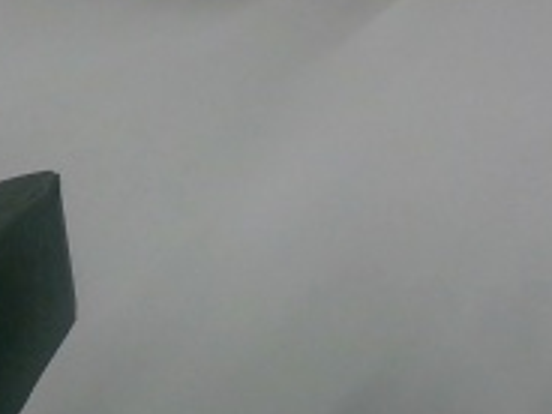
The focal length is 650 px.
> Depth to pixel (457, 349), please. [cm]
Around 14.4 cm.
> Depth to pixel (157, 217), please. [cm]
Around 18.2 cm.
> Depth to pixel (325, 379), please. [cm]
Around 14.4 cm.
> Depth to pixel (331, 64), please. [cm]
Around 21.1 cm.
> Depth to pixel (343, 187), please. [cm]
Around 17.8 cm.
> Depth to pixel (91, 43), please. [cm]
Around 24.0 cm.
